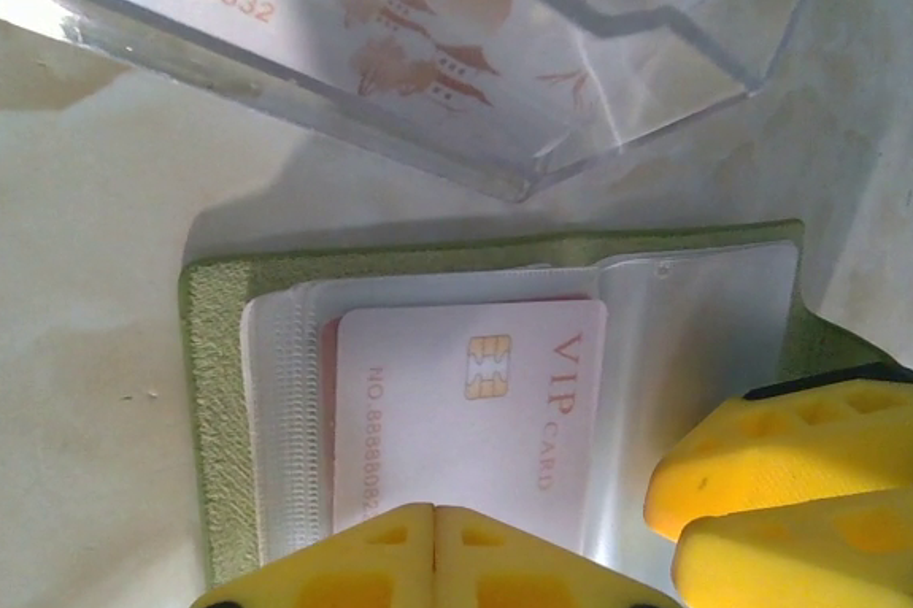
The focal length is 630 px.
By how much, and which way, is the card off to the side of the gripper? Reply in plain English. The sideways correction needed to align the end effector with the card is 0.7 cm to the right.
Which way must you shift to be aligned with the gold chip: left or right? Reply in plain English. Relative to my fingers, the gold chip is on my right.
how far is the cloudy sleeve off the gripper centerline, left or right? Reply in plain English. Compared with the fingertips, the cloudy sleeve sits off to the side by 7.3 cm to the right.
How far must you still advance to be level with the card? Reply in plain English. Counting only the direction the gripper points, the card is ahead of the jaw tips by 2.7 cm.
